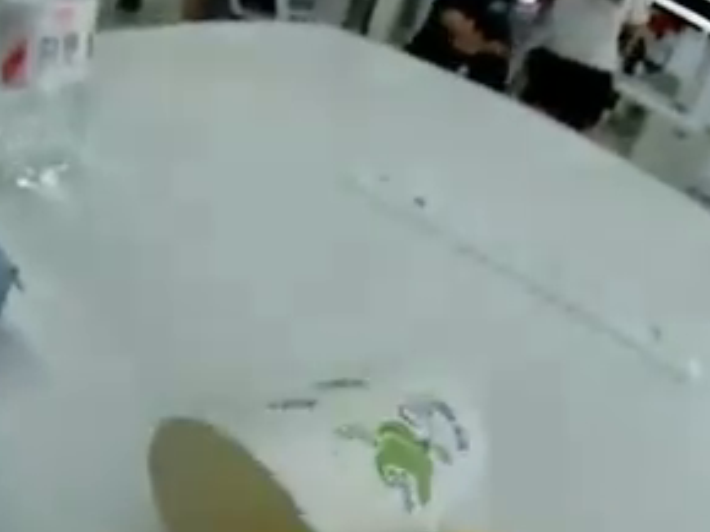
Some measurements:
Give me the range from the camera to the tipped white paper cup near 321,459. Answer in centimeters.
9.8
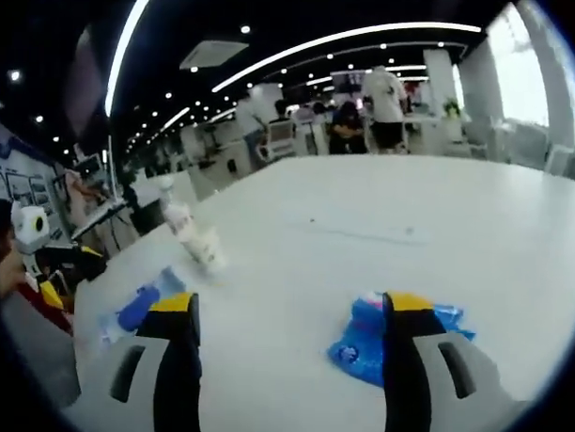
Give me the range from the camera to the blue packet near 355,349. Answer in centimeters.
15.0
